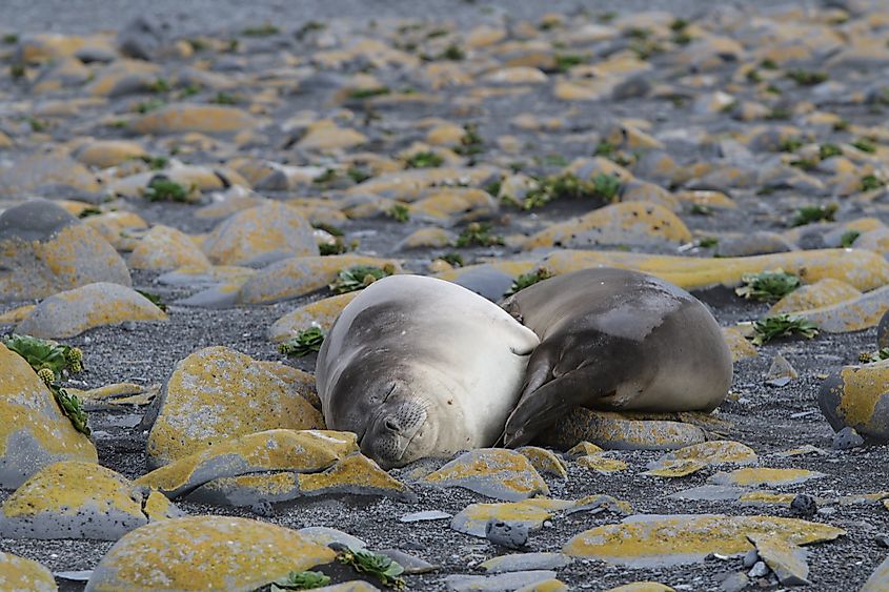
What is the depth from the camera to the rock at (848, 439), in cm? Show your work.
Edges: (832, 440), (864, 440)
Actual size parallel to the image plane ≈ 11.7 cm
Size in the image = 864 - 832 = 32 px
Focal length ≈ 2780 px
Depth = focal length * actual size / size in the image = 2780 * 11.7 / 32 = 1016.4 cm
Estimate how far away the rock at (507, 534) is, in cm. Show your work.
Edges: (485, 531), (528, 539)
Actual size parallel to the image plane ≈ 12.6 cm
Size in the image = sqrt((528 - 485)^2 + (539 - 531)^2) = 44 px
Depth = focal length * actual size / size in the image = 2780 * 12.6 / 44 = 796.1 cm
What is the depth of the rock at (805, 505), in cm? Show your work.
Edges: (789, 507), (818, 507)
Actual size parallel to the image plane ≈ 8.7 cm
Size in the image = 818 - 789 = 29 px
Depth = focal length * actual size / size in the image = 2780 * 8.7 / 29 = 834.0 cm
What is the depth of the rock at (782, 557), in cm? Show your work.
Edges: (762, 534), (803, 584)
Actual size parallel to the image plane ≈ 17.0 cm
Size in the image = sqrt((803 - 762)^2 + (584 - 534)^2) = 65 px
Depth = focal length * actual size / size in the image = 2780 * 17.0 / 65 = 727.1 cm
